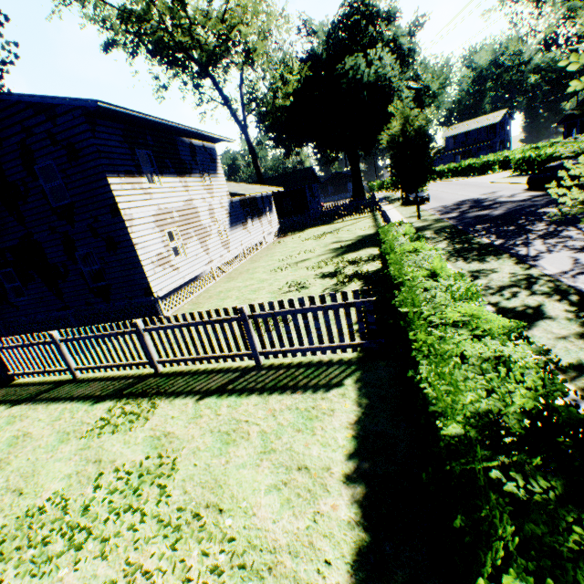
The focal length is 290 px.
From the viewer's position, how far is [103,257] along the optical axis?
1230 centimetres

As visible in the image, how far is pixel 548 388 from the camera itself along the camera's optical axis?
2.59 metres

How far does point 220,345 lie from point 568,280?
31.0 feet

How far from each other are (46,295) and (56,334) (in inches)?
271

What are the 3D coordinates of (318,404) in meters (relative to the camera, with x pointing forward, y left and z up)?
(5.55, -0.49, -2.14)

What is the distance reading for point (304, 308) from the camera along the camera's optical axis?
21.7 ft

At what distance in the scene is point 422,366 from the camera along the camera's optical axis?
3.44 metres

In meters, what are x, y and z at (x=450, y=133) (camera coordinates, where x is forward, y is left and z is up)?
(66.06, -35.82, 35.82)

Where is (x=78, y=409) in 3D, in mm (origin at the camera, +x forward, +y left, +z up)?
(7406, 5427, -2974)

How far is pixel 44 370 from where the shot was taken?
946 cm

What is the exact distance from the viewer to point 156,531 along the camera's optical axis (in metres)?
3.96

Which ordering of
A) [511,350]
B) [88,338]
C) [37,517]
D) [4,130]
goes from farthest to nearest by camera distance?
[4,130], [88,338], [37,517], [511,350]

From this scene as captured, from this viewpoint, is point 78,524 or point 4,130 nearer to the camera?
point 78,524

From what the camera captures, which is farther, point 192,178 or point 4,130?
point 192,178

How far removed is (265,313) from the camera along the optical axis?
6871 millimetres

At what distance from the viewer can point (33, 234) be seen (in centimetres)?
1267

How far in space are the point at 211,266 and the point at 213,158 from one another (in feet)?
24.6

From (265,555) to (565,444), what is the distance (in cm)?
326

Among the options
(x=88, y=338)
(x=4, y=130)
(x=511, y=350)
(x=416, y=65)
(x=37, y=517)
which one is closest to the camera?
(x=511, y=350)

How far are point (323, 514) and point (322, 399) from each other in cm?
213

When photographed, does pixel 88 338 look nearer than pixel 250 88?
Yes

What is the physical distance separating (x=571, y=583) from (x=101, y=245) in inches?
577

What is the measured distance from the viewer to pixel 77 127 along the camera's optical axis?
10.5 metres
